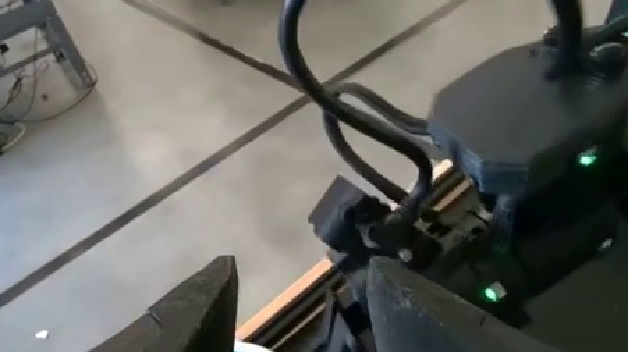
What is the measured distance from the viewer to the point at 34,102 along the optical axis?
9.027 feet

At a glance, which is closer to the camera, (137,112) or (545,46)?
(545,46)

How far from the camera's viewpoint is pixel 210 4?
3.458 metres

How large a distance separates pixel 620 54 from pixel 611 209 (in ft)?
0.258

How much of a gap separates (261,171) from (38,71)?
2.067 metres

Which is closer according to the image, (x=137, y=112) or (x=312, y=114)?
(x=312, y=114)

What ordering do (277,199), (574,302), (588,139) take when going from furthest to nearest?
(277,199), (574,302), (588,139)

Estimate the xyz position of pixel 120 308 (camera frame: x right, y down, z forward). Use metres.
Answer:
(-0.711, 0.485, 1.563)

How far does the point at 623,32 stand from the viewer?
191 mm

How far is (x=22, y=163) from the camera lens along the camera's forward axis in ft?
7.565

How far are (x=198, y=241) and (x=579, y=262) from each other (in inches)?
65.01

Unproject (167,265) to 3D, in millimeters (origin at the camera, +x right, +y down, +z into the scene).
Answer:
(-569, 346, 1686)

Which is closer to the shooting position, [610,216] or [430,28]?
[610,216]

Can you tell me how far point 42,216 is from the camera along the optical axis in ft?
6.481

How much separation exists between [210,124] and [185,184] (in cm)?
44.5

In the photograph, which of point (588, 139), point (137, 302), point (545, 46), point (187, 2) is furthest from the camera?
point (187, 2)

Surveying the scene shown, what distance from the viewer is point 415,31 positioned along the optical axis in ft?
8.963

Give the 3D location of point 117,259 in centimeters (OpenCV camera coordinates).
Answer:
(-79.7, 33.8, 173.7)

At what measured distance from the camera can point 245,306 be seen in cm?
151.4

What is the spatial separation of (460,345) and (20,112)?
324.8 centimetres

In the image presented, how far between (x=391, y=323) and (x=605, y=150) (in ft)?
0.456

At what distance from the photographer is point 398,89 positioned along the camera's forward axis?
7.653 ft

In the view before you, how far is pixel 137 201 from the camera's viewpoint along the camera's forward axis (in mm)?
1976
